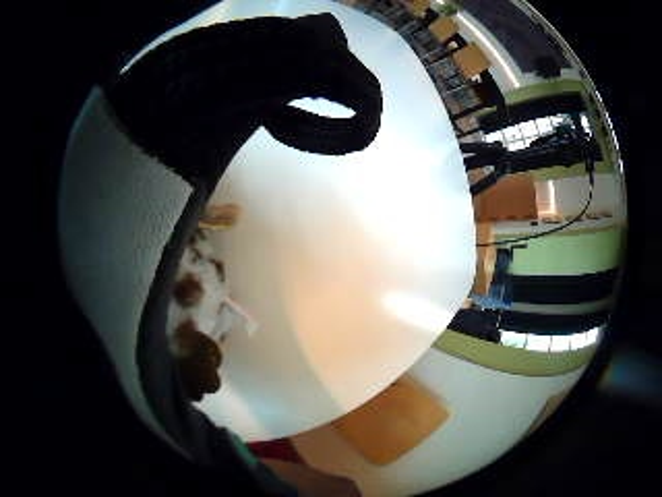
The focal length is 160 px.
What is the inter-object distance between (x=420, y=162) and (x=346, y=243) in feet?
0.45

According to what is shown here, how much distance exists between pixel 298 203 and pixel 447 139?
274mm

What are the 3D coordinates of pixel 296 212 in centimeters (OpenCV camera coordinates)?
(-2.5, -1.7, 9.8)

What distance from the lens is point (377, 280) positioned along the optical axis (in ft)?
0.43

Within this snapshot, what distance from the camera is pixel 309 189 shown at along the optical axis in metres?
0.10

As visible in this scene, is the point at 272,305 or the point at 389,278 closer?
the point at 272,305

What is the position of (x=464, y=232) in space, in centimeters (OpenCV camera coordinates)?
(21.4, -1.0, 21.3)

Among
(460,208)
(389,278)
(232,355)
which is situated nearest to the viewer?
(232,355)

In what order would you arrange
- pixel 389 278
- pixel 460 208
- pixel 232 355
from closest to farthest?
pixel 232 355 < pixel 389 278 < pixel 460 208

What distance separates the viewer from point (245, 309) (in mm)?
85

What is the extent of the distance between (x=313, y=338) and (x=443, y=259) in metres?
0.19

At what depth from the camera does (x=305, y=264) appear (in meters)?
0.10

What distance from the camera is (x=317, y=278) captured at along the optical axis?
0.348ft

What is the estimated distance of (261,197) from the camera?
88 mm

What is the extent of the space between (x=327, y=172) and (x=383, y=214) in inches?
2.31

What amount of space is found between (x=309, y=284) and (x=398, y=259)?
8.6 centimetres

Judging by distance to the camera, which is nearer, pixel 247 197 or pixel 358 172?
pixel 247 197

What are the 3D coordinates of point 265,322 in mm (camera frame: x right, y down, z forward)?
(-47, 55, 91)

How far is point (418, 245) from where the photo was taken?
15.5cm

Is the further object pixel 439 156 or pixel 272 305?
pixel 439 156

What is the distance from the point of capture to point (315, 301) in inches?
4.17

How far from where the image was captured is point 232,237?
8.3 centimetres

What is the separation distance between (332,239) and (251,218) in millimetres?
55
